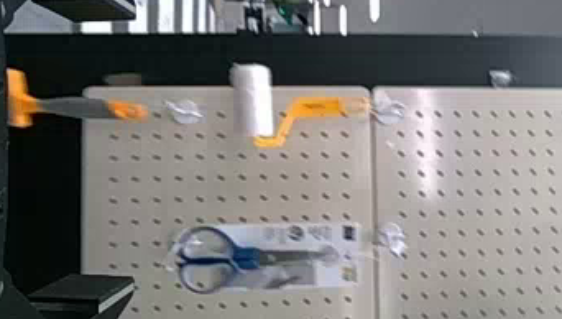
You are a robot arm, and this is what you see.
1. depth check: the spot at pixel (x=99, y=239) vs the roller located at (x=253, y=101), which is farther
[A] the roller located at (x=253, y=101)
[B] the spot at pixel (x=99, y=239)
B
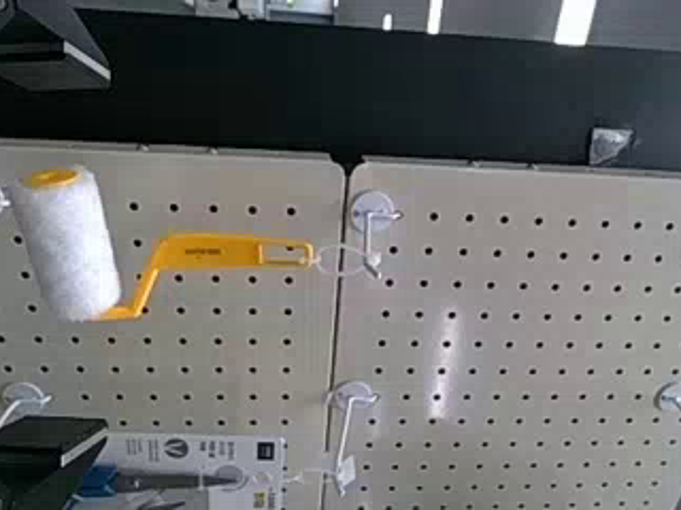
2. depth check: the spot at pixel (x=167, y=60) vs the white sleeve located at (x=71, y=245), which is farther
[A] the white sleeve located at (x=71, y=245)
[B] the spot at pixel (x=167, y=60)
B
